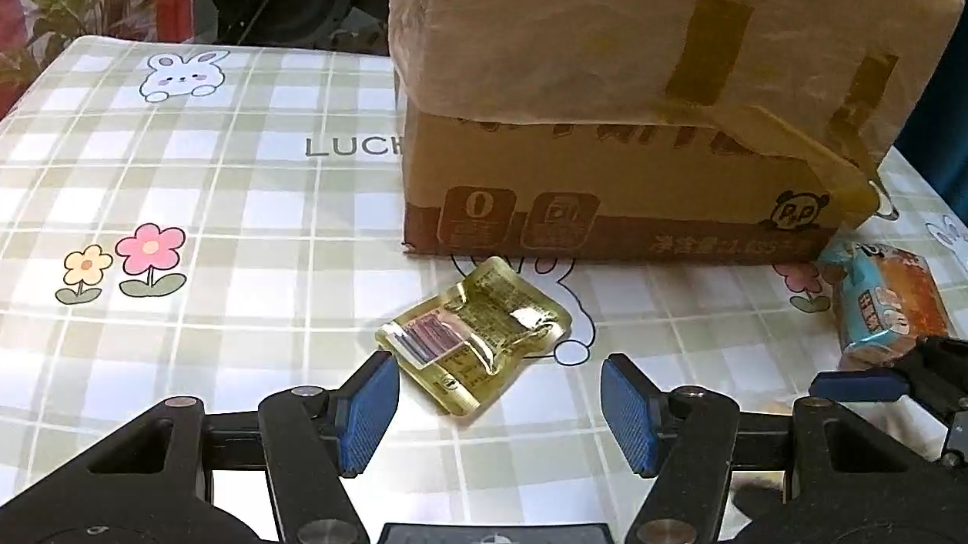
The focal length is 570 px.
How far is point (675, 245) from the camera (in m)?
0.306
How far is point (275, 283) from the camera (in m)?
0.261
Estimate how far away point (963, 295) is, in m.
0.344
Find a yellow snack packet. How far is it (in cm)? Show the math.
Location: (468, 338)
Edges: (442, 291), (514, 375)
Span in pixels = √((514 - 442)² + (375 - 291)²) = 111 px
Actual span ≈ 5.2 cm
Depth = focal length · actual span / span in pixels = 570 · 5.2 / 111 = 26.7 cm
